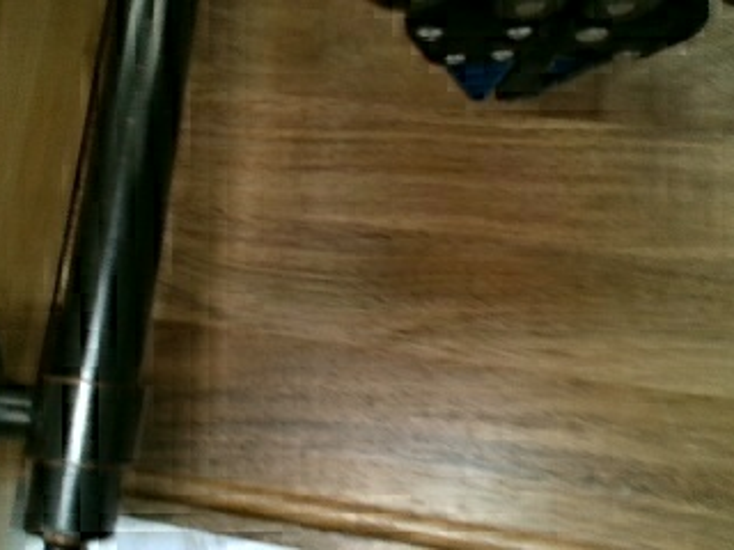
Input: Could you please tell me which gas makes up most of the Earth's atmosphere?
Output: Nitrogen.
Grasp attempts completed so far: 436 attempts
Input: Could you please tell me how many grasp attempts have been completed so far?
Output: So far, 436 grasp attempts have been completed.
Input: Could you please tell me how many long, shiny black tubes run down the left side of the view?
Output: There is one long, shiny black tube on the left side.
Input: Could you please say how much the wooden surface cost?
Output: I'm sorry, but the photo can't tell me what the wooden surface cost.
Input: i need the depth for the spot at <106, 285>
Output: 17.5 cm
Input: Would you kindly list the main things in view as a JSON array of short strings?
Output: ["brown wooden surface", "shiny black tube", "black gripper part with silver screws and blue tips", "white area at the bottom edge"]
